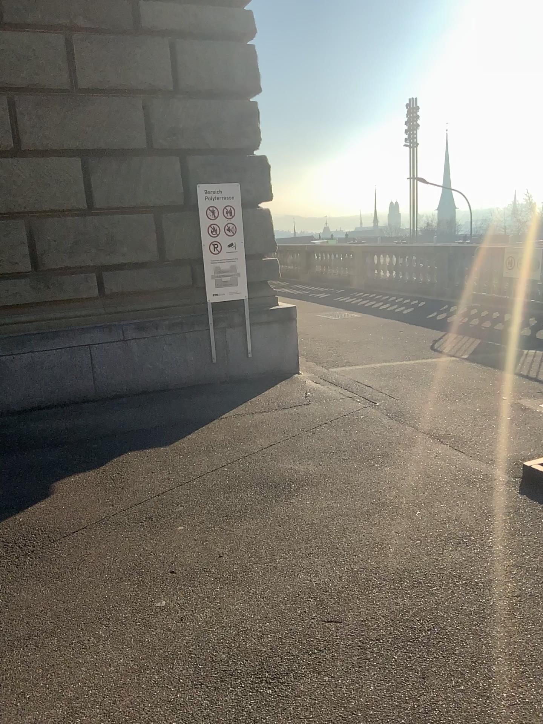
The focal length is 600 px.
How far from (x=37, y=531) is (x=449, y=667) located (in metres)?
2.16

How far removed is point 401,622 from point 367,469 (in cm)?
154

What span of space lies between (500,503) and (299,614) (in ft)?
4.20

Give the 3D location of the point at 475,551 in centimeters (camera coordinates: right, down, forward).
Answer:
(97, 93, 283)

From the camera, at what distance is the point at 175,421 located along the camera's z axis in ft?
16.1

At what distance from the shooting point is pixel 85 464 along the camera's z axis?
4160 millimetres

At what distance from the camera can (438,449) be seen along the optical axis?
162 inches

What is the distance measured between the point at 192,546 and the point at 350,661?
1.09 metres

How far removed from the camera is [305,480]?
373 centimetres

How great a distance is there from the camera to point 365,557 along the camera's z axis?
283cm

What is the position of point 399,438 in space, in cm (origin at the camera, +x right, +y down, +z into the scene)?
(93, 61, 436)

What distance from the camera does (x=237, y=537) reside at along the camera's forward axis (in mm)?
3070

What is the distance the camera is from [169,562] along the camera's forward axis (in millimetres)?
2848

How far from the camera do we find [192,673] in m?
2.12

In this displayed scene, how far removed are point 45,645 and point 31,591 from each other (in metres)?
0.41

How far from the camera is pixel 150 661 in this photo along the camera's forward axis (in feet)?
7.18

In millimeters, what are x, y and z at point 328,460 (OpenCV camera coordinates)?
(387, 716, 4023)

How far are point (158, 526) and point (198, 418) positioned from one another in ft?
6.01
